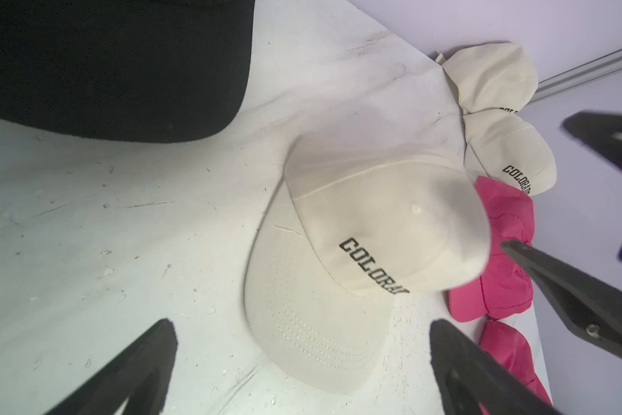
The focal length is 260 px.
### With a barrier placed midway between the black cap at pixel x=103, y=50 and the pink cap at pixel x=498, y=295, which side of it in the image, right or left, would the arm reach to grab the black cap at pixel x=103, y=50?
left

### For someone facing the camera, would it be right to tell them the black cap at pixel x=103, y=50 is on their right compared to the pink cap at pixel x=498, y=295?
yes

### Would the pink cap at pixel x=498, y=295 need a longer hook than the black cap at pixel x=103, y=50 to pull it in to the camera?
yes

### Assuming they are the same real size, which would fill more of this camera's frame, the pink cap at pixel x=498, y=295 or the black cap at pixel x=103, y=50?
the black cap

